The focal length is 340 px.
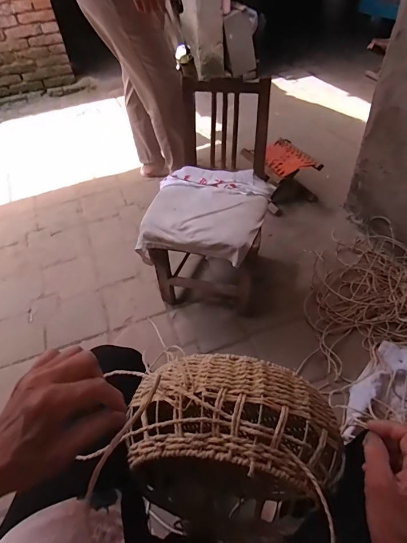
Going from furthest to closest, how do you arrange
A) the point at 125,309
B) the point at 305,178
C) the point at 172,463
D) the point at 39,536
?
the point at 305,178 → the point at 125,309 → the point at 172,463 → the point at 39,536

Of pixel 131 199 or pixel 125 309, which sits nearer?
pixel 125 309

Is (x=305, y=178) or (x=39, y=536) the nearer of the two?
(x=39, y=536)

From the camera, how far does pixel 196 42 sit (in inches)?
93.64

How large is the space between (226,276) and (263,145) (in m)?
0.472

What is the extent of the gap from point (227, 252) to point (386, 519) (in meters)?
0.662

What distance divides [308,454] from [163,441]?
6.46 inches

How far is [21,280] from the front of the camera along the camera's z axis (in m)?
1.320

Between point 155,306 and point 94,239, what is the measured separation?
0.506 metres

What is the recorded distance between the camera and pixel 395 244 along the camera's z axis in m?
1.209

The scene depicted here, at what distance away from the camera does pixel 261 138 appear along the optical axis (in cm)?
102.3

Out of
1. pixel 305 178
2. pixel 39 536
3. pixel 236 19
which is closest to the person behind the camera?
pixel 39 536

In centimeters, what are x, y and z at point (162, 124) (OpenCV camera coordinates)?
(-17.2, -61.1, 141.1)

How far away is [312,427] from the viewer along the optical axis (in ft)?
1.287

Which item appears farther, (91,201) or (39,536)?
(91,201)

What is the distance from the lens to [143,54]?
3.944ft

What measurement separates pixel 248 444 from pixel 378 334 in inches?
33.52

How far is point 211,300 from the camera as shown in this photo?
1.182 m

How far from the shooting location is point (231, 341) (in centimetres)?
104.4

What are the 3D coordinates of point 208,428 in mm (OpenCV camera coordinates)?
(5, 173, 373)

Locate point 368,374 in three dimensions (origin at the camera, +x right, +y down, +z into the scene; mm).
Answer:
(470, 294, 968)

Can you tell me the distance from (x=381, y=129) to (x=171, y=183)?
71.3cm

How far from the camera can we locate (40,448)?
27.1cm
